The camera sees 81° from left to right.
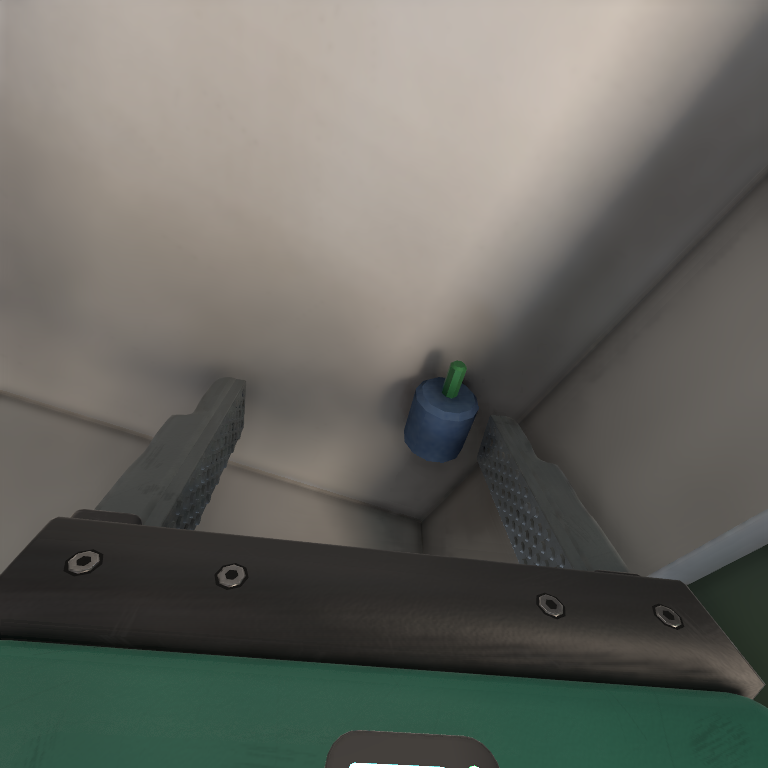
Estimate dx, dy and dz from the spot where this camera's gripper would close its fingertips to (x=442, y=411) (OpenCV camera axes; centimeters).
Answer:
(2.6, -0.4, -1.0)

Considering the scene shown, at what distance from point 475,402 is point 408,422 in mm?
27

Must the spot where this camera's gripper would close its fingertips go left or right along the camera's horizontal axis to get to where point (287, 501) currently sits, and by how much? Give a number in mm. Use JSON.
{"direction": "left", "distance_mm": 38}

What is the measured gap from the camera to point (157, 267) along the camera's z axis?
14.3 centimetres

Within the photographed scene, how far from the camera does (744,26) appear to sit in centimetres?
10.5

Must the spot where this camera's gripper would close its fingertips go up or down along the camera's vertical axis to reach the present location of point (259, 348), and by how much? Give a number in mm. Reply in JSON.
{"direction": "up", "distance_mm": 27}

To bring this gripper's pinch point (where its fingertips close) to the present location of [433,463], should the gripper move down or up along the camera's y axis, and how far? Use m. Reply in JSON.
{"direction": "down", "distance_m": 0.023}

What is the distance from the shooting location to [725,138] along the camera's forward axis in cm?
12.0

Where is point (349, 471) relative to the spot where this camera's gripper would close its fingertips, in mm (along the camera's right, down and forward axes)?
(-10, 27, 43)

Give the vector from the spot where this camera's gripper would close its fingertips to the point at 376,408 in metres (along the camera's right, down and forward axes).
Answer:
(0.003, -0.004, 0.018)

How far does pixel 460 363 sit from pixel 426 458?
0.039m

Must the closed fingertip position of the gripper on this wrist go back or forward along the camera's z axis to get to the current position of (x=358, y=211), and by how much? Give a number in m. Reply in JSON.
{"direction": "back", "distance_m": 0.032}

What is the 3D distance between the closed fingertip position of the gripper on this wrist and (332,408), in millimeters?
24

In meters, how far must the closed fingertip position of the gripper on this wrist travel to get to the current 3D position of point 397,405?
0.021

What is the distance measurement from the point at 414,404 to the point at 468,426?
21 mm

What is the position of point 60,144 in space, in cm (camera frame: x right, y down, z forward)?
(-8.8, -6.5, 12.1)

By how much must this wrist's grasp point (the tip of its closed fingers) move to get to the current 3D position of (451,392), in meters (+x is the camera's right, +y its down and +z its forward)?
(0.030, -0.011, -0.006)

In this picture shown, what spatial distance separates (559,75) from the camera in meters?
0.111

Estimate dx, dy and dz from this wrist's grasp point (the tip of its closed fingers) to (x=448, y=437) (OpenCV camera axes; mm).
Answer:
(29, 6, -4)

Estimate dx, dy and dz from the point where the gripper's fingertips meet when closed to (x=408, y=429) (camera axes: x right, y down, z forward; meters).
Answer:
(0.015, 0.004, 0.005)
